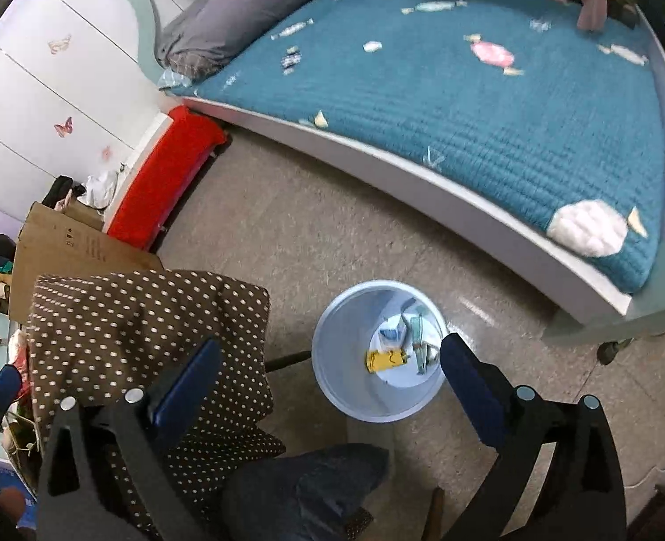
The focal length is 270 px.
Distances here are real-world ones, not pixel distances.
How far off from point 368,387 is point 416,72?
2.176 feet

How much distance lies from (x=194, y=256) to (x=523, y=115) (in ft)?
4.242

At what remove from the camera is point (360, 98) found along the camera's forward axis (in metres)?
0.393

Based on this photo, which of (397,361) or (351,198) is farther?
(351,198)

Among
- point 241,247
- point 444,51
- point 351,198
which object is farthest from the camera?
point 241,247

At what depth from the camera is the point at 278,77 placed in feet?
1.807

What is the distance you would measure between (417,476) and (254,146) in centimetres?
147.2

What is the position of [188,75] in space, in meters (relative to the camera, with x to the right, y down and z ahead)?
(-0.561, -0.755, 0.748)

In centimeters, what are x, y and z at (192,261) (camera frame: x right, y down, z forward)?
(-65.9, -3.6, 116.6)

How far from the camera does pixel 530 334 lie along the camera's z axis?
53.7 cm

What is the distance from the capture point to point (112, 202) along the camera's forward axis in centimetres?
104.2

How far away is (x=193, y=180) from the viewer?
4.470 ft

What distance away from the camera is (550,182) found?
22.1 cm

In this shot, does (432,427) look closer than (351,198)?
Yes

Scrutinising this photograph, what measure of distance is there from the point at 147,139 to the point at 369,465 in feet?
5.261

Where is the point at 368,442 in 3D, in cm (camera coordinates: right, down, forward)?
(9.9, 47.3, 63.6)

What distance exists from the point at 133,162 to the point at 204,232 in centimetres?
57.3

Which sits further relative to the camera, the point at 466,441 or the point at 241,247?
the point at 241,247

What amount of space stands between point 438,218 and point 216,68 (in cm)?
97.6

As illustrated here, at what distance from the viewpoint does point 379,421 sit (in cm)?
39.9

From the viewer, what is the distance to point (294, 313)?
2.795 feet

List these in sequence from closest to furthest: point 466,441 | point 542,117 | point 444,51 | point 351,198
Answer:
point 542,117, point 444,51, point 466,441, point 351,198

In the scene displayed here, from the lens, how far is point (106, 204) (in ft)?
3.472
